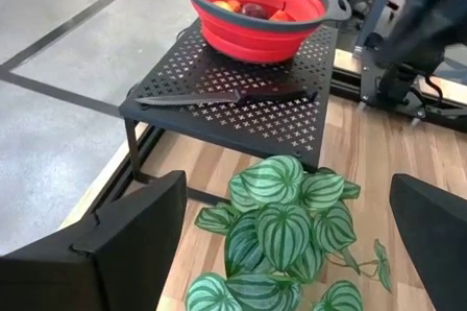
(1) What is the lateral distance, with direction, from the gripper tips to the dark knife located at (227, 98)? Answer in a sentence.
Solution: I'd say 48 mm left.
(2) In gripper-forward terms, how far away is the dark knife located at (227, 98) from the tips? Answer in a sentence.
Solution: It's 279 mm.
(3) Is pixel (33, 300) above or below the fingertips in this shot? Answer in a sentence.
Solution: In the shot, pixel (33, 300) is below the fingertips.
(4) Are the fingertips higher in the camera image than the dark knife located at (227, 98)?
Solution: No.
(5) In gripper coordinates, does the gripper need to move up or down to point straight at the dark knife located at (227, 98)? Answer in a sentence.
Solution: It's down.
